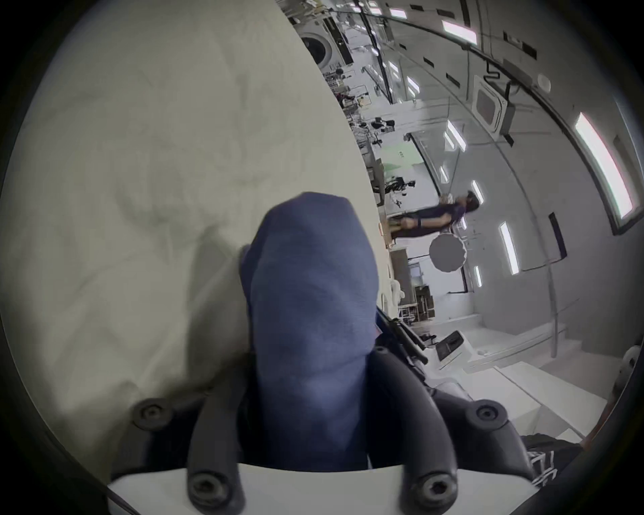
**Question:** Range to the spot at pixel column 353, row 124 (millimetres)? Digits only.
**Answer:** 4252

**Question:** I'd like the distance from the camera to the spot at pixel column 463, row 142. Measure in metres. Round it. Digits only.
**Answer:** 3.71

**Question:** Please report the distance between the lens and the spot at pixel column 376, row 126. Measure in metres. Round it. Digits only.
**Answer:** 4.12

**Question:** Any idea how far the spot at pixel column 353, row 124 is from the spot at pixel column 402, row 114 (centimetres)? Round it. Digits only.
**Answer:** 293

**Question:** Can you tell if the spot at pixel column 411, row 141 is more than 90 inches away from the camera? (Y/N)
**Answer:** Y

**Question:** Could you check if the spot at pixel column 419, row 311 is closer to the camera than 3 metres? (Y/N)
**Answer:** N

